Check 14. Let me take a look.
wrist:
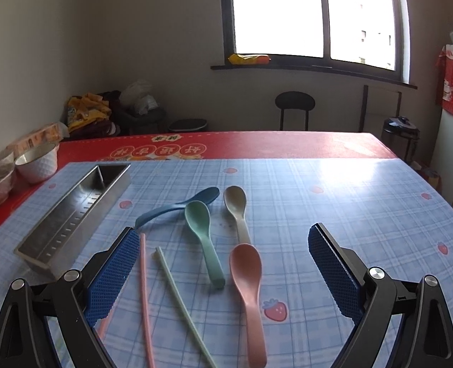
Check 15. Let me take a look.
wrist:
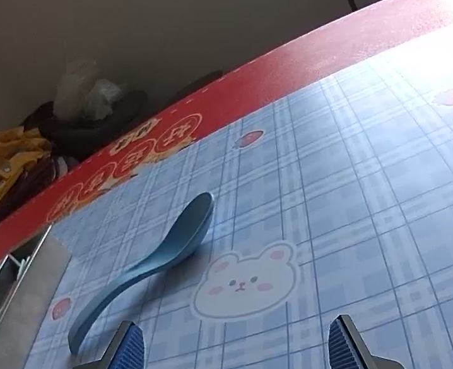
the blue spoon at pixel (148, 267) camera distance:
24.5 centimeters
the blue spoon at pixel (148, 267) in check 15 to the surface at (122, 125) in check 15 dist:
96.2 centimeters
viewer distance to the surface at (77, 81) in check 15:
110.9 centimeters
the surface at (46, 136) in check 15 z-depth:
108.8 centimeters
